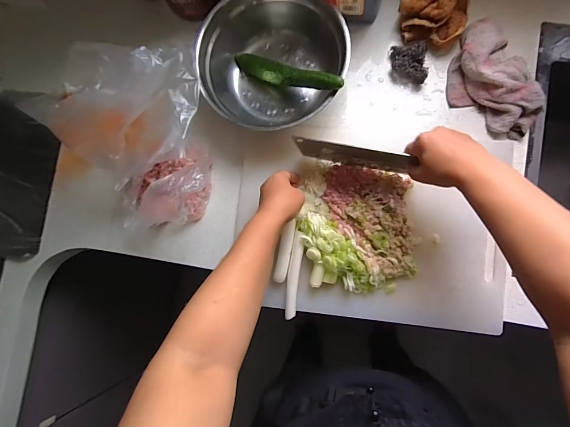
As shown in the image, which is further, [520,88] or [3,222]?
[3,222]

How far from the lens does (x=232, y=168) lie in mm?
612

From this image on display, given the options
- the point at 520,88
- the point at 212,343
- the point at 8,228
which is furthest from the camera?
the point at 8,228

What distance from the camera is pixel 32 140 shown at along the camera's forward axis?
71.6cm

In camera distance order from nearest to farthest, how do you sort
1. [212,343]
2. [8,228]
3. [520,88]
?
[212,343] < [520,88] < [8,228]

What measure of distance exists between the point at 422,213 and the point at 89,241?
25.12 inches

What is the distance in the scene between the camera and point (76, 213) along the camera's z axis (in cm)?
67.9

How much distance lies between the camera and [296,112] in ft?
2.00

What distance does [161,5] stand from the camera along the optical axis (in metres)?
0.71

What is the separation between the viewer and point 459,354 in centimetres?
117.5

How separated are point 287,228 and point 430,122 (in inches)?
12.42

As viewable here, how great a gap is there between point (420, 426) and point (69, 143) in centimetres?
58.3

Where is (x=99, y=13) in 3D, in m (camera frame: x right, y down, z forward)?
(-0.391, -0.426, 0.742)

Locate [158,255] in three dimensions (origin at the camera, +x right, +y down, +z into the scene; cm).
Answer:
(-23.4, 7.9, 62.8)

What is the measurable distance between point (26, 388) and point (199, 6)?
85.2 centimetres

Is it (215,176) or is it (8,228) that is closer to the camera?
(215,176)

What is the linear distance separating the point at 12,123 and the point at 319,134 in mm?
628

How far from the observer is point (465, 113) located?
1.829ft

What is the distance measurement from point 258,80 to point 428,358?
1.19m

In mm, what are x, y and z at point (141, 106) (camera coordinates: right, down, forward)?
(-198, -148, 475)

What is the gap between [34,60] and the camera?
2.446ft

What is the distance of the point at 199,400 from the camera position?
292 millimetres

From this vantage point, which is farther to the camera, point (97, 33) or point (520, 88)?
point (97, 33)
